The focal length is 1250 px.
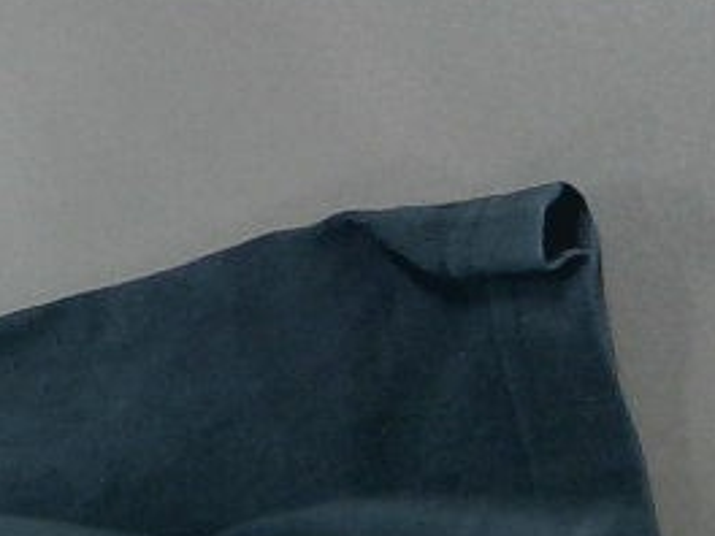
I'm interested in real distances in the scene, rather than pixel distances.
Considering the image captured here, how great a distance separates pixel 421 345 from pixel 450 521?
0.036 metres

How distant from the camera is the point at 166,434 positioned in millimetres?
280

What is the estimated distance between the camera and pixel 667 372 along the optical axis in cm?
25.0

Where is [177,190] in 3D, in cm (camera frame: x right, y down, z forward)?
(-4.2, -1.8, 29.1)

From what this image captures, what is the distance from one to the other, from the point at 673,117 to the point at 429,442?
0.267ft

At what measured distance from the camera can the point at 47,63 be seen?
0.306 m

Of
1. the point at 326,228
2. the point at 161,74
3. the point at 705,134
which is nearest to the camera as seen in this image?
the point at 705,134

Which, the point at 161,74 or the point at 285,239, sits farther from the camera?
the point at 161,74

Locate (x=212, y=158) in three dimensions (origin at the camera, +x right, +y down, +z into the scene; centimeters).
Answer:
(-3.4, -2.5, 28.8)

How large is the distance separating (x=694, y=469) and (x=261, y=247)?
100 mm

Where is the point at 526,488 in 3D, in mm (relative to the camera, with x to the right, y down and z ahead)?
(34, 44, 254)

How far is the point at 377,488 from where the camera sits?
0.863 feet

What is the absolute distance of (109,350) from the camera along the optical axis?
28.8cm

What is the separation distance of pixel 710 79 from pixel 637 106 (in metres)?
0.015

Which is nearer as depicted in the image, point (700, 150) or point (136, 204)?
point (700, 150)

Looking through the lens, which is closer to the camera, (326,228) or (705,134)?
(705,134)

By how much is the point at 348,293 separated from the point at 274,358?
0.071 feet

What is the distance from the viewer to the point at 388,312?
0.869 ft

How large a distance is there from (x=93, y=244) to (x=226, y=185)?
0.125 feet

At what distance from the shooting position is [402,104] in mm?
273

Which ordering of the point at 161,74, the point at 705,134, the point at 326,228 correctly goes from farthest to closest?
the point at 161,74
the point at 326,228
the point at 705,134

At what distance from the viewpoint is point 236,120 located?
0.939 feet

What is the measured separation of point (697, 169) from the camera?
0.821 feet
